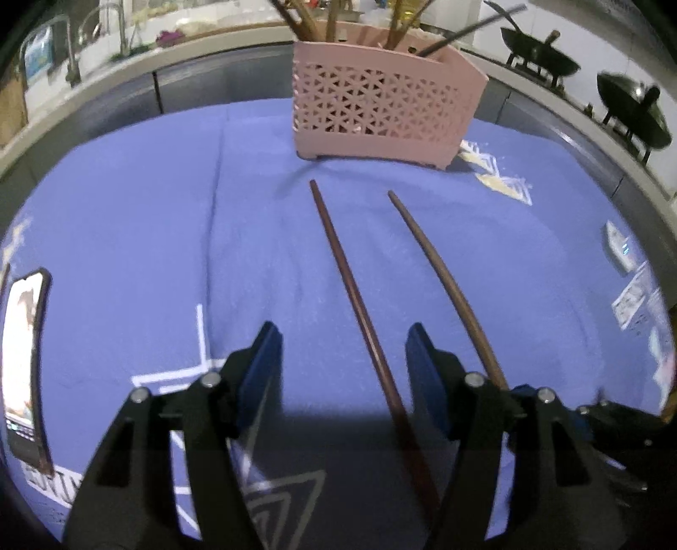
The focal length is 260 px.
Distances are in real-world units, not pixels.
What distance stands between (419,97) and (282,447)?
0.248 meters

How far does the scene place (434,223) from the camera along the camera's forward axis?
0.605 ft

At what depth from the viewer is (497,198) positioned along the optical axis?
0.220 m

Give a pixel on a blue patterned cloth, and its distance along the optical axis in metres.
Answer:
(127, 212), 0.158 metres

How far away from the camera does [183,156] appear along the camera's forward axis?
0.680ft

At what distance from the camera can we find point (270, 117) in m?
0.264

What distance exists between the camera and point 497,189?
0.753 feet

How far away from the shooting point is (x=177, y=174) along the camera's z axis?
7.42 inches

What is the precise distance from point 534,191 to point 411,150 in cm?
17.8

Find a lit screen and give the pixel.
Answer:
(21, 360)

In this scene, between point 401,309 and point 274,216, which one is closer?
point 401,309

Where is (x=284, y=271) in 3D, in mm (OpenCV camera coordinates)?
(-33, 2, 146)

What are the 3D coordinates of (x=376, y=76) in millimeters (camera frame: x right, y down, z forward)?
(25, -142, 154)

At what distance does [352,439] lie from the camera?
103 millimetres

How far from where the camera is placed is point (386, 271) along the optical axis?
0.155 metres

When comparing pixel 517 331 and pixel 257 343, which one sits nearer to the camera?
pixel 257 343

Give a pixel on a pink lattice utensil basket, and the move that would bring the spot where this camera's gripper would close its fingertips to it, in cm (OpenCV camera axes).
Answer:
[381,114], offset (3.1, -15.8, 5.3)

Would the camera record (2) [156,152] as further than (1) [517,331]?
Yes

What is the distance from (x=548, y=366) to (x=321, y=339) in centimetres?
15.4

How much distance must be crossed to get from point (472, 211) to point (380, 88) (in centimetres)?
12.6
